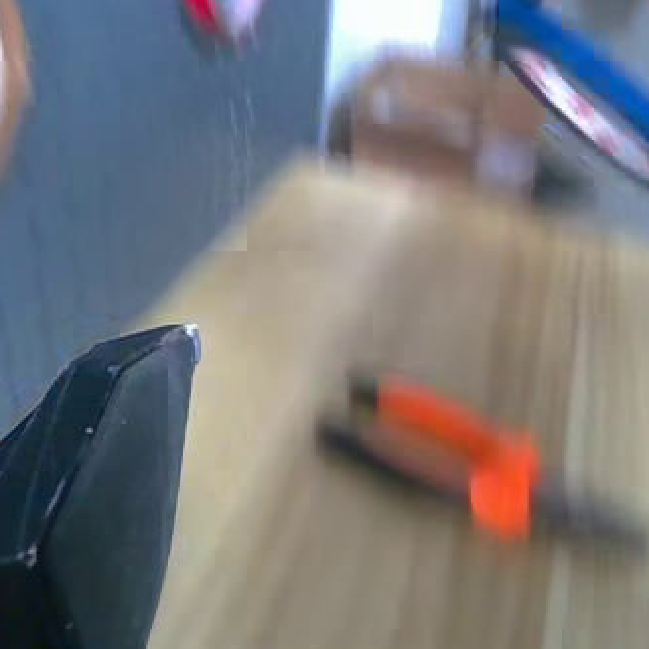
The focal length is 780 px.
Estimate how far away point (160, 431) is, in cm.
8.9
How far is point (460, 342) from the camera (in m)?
0.449
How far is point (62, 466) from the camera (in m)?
0.068
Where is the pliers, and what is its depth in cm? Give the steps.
Pixel: (405, 431)
Endpoints: (349, 402), (640, 549)
Span in the image = sqrt((640 - 349)^2 + (549 - 402)^2) = 326 px
True span ≈ 15.2 cm
Depth = focal length * true span / span in the image = 780 * 15.2 / 326 = 36.4 cm
